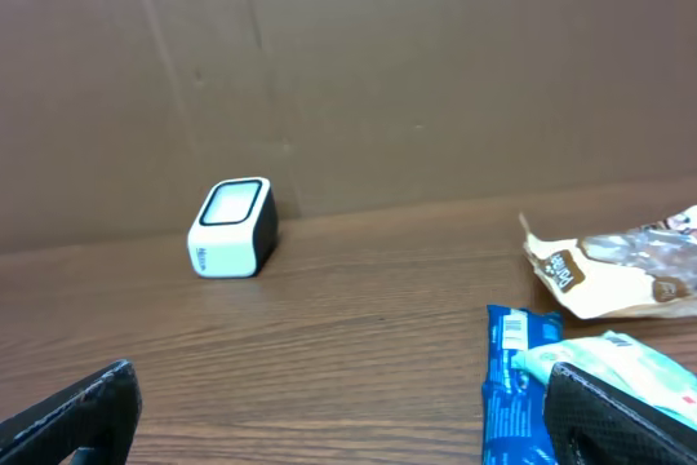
Is the fingertip distance to the white barcode label seen at <514, 335> shorter than 24 in? Format: JSON
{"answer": true}
